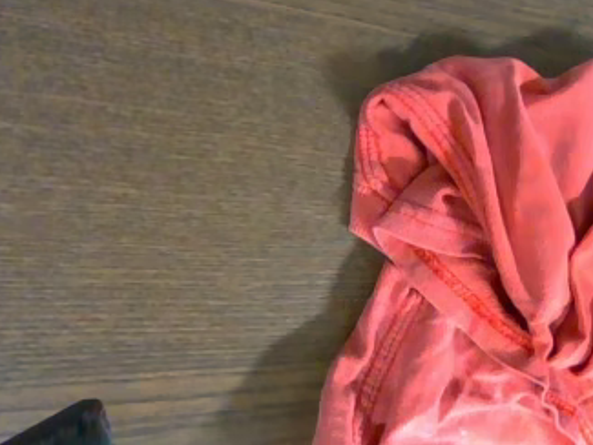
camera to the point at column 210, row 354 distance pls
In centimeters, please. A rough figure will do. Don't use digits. twenty-three centimetres
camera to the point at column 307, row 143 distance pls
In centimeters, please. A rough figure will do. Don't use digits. twenty-three centimetres
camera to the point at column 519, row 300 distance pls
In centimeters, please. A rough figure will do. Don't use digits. twenty-one centimetres
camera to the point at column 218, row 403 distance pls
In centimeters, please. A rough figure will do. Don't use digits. twenty-three centimetres
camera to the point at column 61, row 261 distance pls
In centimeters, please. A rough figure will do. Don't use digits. twenty-two centimetres
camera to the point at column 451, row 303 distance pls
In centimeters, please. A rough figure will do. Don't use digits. twenty-one centimetres
